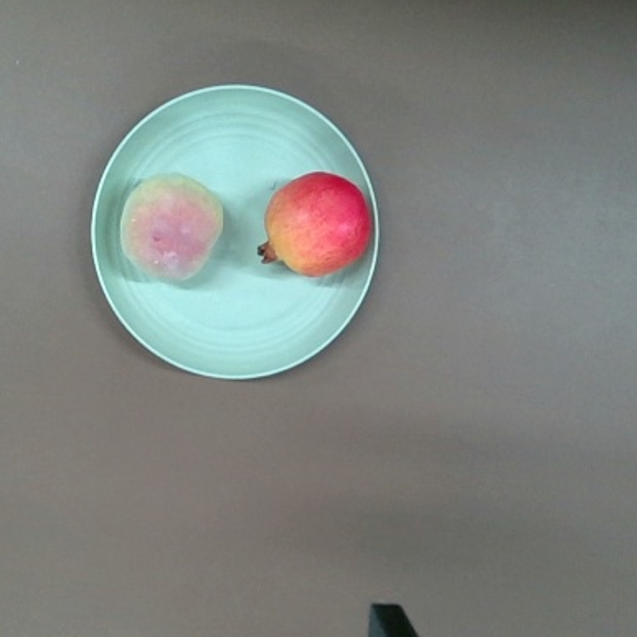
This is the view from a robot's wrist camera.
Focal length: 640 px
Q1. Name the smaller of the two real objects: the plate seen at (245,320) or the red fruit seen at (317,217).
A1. The red fruit

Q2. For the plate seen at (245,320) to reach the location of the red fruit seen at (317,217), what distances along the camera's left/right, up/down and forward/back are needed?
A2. 5.0 cm right; 6.6 cm up; 8.0 cm back

